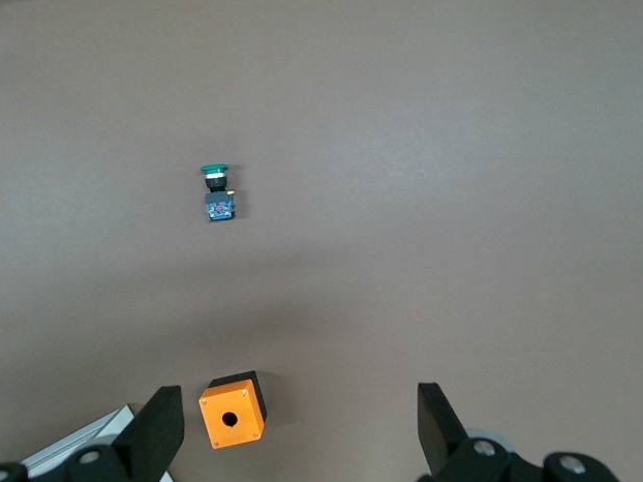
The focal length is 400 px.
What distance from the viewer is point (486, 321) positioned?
0.60 metres

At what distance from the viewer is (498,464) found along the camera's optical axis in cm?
9.6

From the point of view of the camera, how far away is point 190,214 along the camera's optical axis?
0.60 m

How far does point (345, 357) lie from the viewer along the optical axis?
2.007 feet

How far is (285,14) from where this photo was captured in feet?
1.84

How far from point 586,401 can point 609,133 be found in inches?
15.97

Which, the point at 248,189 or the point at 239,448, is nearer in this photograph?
the point at 248,189

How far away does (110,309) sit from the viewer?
0.61 meters

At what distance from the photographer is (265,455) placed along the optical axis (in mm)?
633

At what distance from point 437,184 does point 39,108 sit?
0.59 metres

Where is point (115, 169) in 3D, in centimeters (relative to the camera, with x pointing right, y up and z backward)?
(-30.5, 10.6, -59.3)

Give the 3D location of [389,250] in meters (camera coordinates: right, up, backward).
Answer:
(0.100, -0.015, -0.593)

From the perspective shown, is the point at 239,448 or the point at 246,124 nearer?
the point at 246,124

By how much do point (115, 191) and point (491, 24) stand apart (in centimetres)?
59.2

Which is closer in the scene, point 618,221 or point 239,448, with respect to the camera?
point 618,221

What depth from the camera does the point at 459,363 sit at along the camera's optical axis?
0.61 m

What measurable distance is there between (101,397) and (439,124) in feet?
2.19

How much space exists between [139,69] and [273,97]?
7.78 inches

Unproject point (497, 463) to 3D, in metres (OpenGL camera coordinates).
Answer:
(0.044, -0.055, -0.097)

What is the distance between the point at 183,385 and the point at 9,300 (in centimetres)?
29.8

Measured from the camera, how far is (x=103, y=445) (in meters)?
0.11
